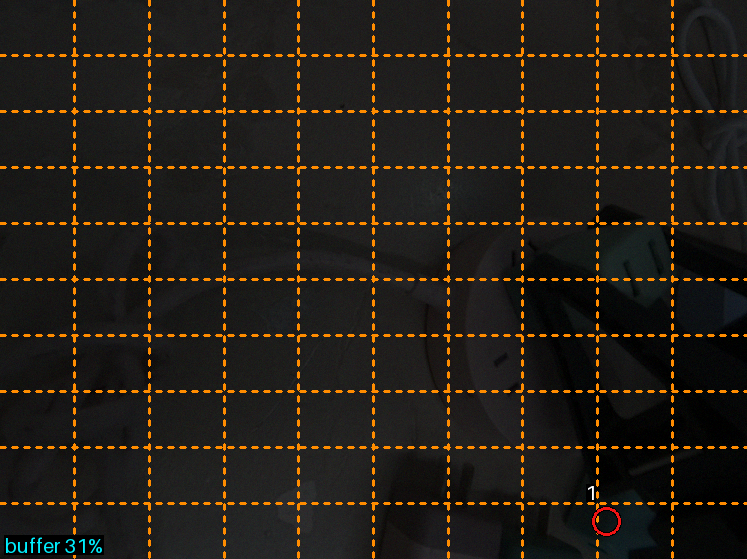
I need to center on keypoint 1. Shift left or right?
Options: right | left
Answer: right
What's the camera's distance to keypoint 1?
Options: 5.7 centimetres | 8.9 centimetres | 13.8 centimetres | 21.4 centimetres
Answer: 21.4 centimetres
